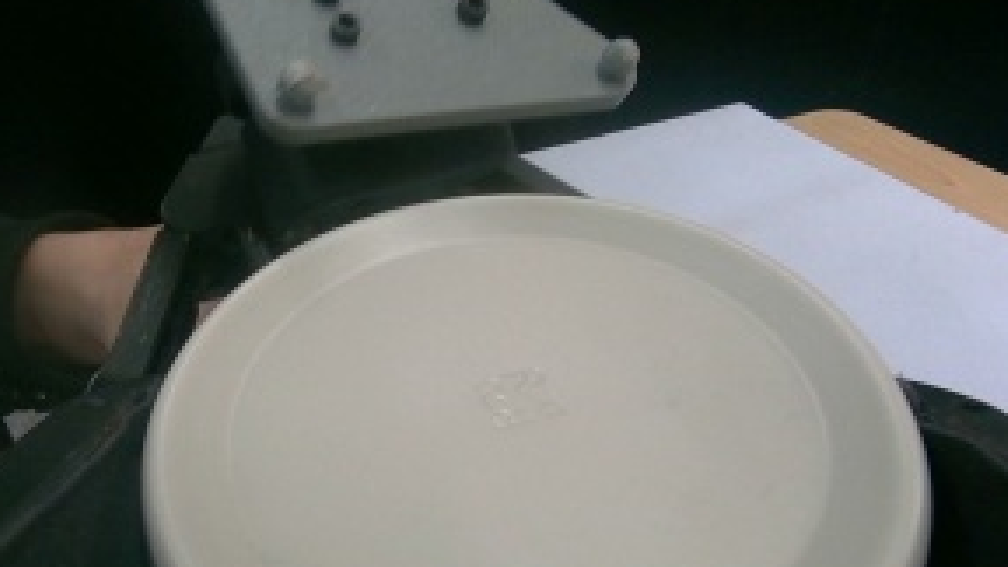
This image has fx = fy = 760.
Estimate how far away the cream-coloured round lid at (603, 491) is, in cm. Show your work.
Physical span ≈ 7.4 cm
Edges: (145, 491), (929, 491)
Apparent span = 929 − 145 = 784 px
Distance from the camera = focal length × physical span / apparent span = 760 × 7.4 / 784 = 7.2 cm
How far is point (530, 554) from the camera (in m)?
0.069
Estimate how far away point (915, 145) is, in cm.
53.3
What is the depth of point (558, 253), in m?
0.096
